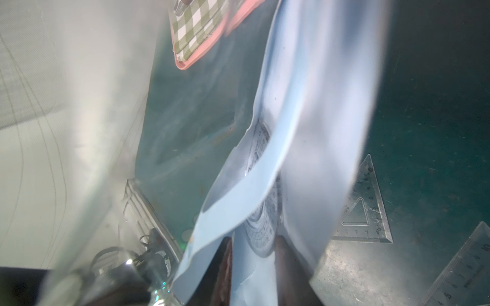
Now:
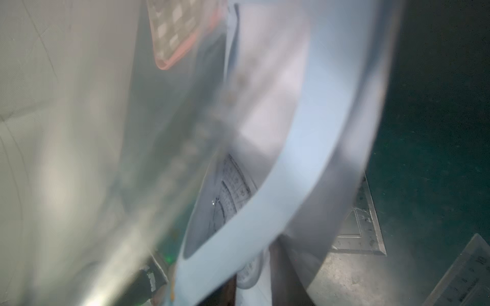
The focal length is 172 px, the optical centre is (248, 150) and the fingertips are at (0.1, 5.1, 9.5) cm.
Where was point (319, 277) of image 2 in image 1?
[327, 264]
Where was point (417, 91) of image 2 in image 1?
[424, 85]
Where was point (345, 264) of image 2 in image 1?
[352, 251]
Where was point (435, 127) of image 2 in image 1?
[441, 119]
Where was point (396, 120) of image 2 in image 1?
[404, 113]
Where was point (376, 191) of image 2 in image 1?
[383, 181]
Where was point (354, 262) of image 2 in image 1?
[360, 249]
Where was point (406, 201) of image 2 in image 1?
[412, 190]
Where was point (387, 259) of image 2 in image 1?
[393, 246]
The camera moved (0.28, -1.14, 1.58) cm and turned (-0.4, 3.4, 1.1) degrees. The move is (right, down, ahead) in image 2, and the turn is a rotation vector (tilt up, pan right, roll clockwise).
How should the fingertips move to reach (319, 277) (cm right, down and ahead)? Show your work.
In image 1: (327, 264)
Lens distortion: small
With the camera's turn undone = (327, 264) rotated by (0.4, -3.4, -1.1) degrees = (317, 258)
Disparity in y = 258 - 277 = -19 px
Pixels from centre = 258 - 150 = 108 px
Depth = (focal length * move down - pixels from centre * move ahead) / disparity = (172 * (-1.14) - 108 * 1.58) / (-19) = (-196.08 - 170.64) / (-19) = -366.72 / (-19) = 19.3 cm
Right of the camera ~ 8.0 cm
Down from the camera ~ 13.4 cm
From the fingertips = (right, down, depth) - fingertips = (8.0, 13.4, 19.3) - (0.1, 5.1, 9.5) = (7.9, 8.3, 9.8) cm
If I closed now, would that point be between the fingertips? no
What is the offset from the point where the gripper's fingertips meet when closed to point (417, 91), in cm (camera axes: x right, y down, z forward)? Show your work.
In image 1: (424, 85)
Lens distortion: small
With the camera's turn undone = (424, 85) rotated by (0.4, -3.4, -1.1) degrees = (404, 84)
Disparity in x = 404 - 417 = -13 px
Pixels from centre = 404 - 248 = 156 px
Depth = (focal length * move right - pixels from centre * move ahead) / disparity = (172 * 0.28 - 156 * 1.58) / (-13) = (48.16 - 246.48) / (-13) = -198.32 / (-13) = 15.3 cm
Right of the camera ~ 15.1 cm
Down from the camera ~ -4.8 cm
From the fingertips = (right, down, depth) - fingertips = (15.1, -4.8, 15.3) - (0.1, 5.1, 9.5) = (15.0, -9.9, 5.8) cm
If I closed now, would that point be between the fingertips? no
